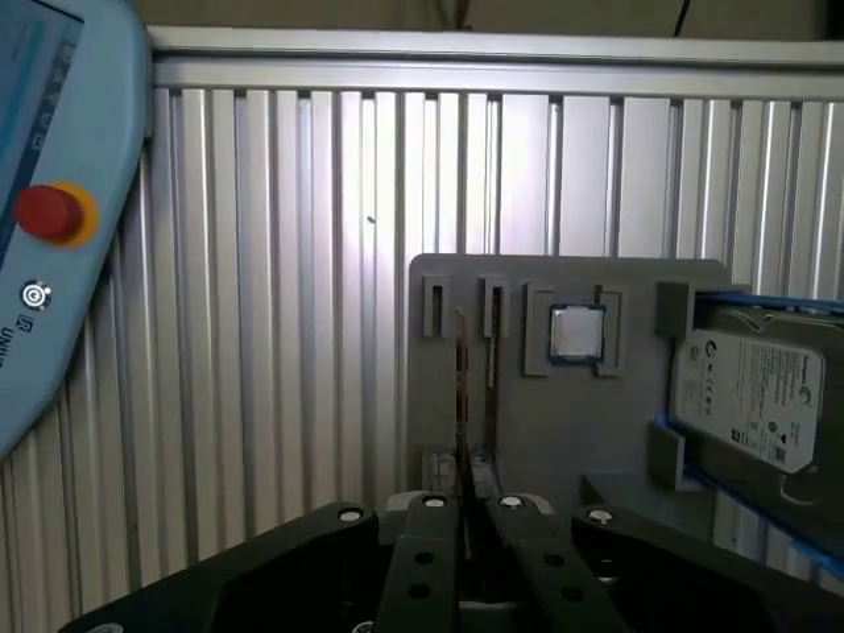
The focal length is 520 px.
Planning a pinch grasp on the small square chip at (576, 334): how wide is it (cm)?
approx. 3.3 cm

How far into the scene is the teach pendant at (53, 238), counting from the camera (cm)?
approx. 29.3 cm

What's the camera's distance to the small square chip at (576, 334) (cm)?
approx. 32.4 cm

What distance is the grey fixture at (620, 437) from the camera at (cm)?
approx. 34.4 cm

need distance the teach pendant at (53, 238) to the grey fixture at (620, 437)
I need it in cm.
approx. 36.6 cm

